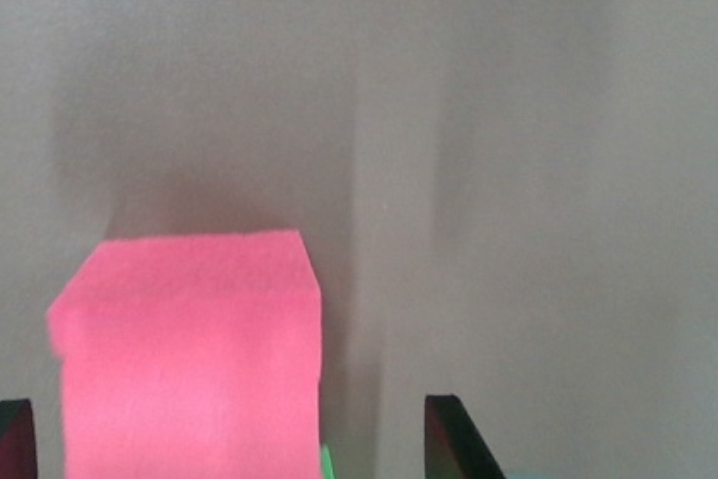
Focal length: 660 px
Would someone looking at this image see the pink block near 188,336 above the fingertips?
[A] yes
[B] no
A
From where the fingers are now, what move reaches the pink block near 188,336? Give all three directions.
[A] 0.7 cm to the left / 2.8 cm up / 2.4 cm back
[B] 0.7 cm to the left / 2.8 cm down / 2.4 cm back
A
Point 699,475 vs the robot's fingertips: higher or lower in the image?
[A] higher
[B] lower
B
